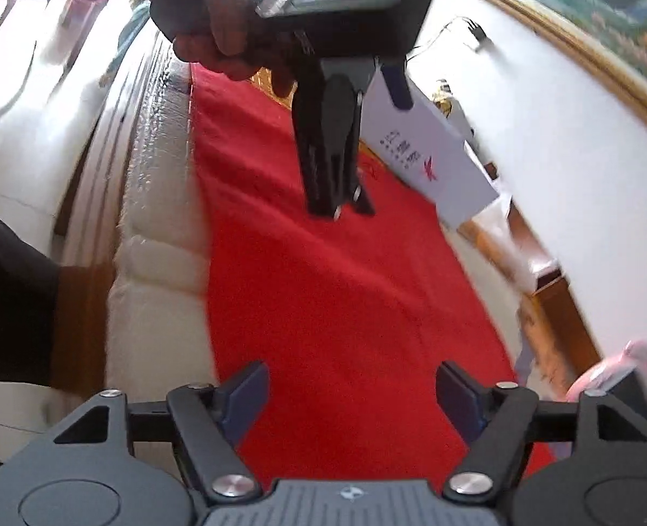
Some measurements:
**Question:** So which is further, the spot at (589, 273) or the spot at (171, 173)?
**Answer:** the spot at (589, 273)

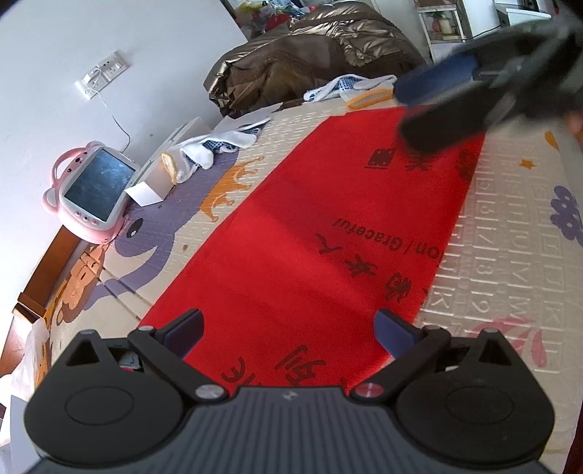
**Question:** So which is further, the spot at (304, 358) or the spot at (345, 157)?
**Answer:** the spot at (345, 157)

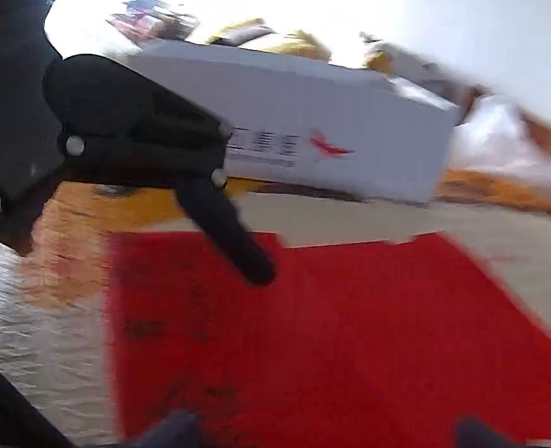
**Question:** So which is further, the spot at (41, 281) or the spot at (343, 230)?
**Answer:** the spot at (343, 230)

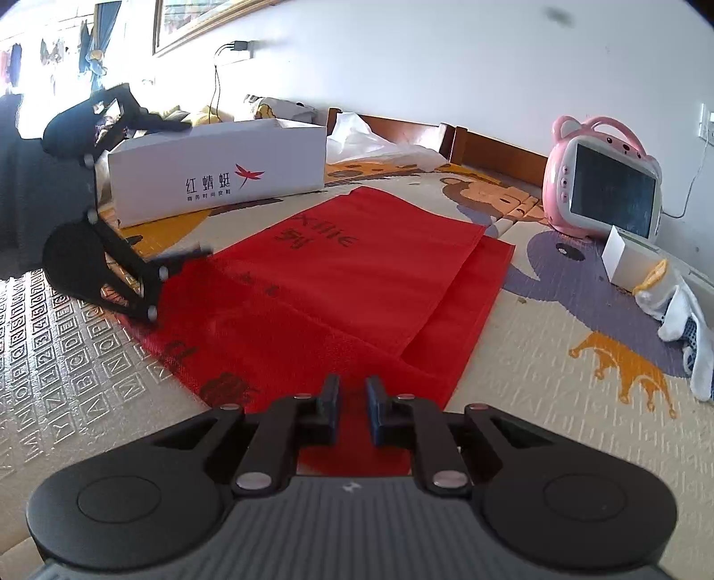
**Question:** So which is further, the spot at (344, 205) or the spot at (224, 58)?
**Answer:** the spot at (224, 58)

